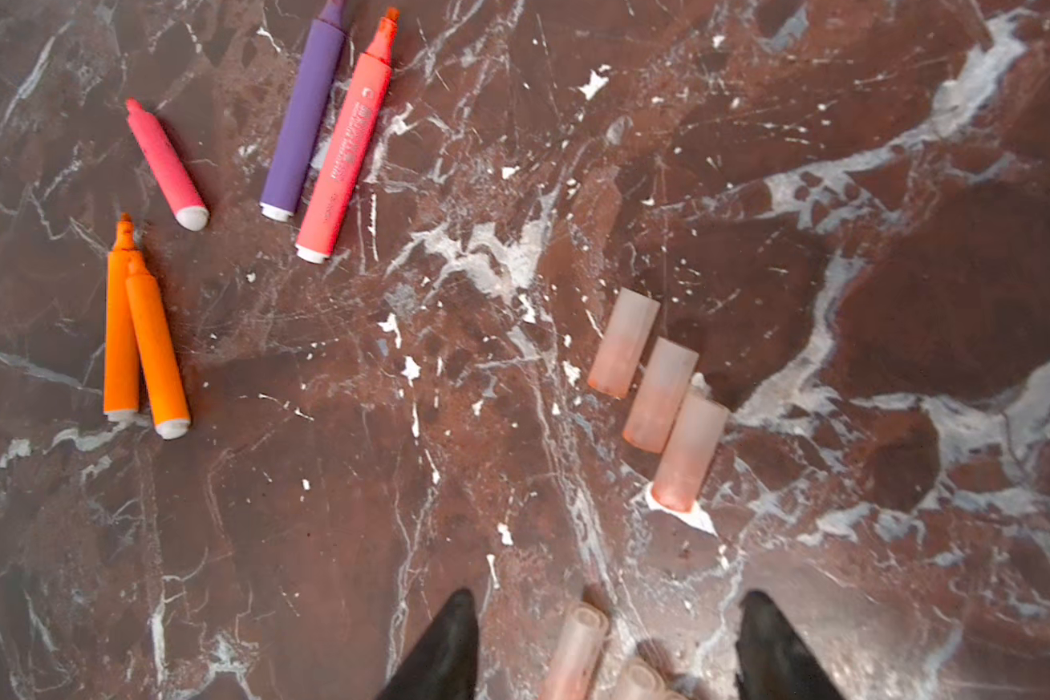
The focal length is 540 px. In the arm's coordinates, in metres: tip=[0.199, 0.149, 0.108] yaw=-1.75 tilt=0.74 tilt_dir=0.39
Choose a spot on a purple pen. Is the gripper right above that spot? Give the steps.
Purple pen: at (325, 43)
Where the gripper would land: (727, 501)
Offset right in the picture ~ -0.196 m
Offset up in the picture ~ 0.201 m
Picture right, in the arm's axes = (cos(yaw), sin(yaw)) = (cos(-1.75), sin(-1.75)) = (-0.178, -0.984)
Picture up, in the arm's axes = (-sin(yaw), cos(yaw)) = (0.984, -0.178)
Move = offset right * picture right + offset up * picture up = -0.196 * (-0.178, -0.984) + 0.201 * (0.984, -0.178) = (0.233, 0.157) m
Target = tip + move = (0.199, 0.149) + (0.233, 0.157) = (0.432, 0.306) m
Length of the move = sqrt(0.233**2 + 0.157**2) = 0.281 m
Lined up (within 0.02 m)? 0.281 >= 0.02, so no
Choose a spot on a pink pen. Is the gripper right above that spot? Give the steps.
Pink pen: at (191, 213)
Where the gripper would land: (727, 501)
Offset right in the picture ~ -0.300 m
Offset up in the picture ~ 0.130 m
Picture right, in the arm's axes = (cos(yaw), sin(yaw)) = (cos(-1.75), sin(-1.75)) = (-0.178, -0.984)
Picture up, in the arm's axes = (-sin(yaw), cos(yaw)) = (0.984, -0.178)
Move = offset right * picture right + offset up * picture up = -0.300 * (-0.178, -0.984) + 0.130 * (0.984, -0.178) = (0.181, 0.272) m
Target = tip + move = (0.199, 0.149) + (0.181, 0.272) = (0.380, 0.421) m
Length of the move = sqrt(0.181**2 + 0.272**2) = 0.327 m
Lined up (within 0.02 m)? 0.327 >= 0.02, so no
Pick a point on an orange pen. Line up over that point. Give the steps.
Orange pen: at (159, 364)
Where the gripper would land: (727, 501)
Offset right in the picture ~ -0.318 m
Offset up in the picture ~ 0.049 m
Picture right, in the arm's axes = (cos(yaw), sin(yaw)) = (cos(-1.75), sin(-1.75)) = (-0.178, -0.984)
Picture up, in the arm's axes = (-sin(yaw), cos(yaw)) = (0.984, -0.178)
Move = offset right * picture right + offset up * picture up = -0.318 * (-0.178, -0.984) + 0.049 * (0.984, -0.178) = (0.105, 0.304) m
Target = tip + move = (0.199, 0.149) + (0.105, 0.304) = (0.304, 0.453) m
Length of the move = sqrt(0.105**2 + 0.304**2) = 0.322 m
Lined up before the move (within 0.02 m)? 0.322 >= 0.02, so no
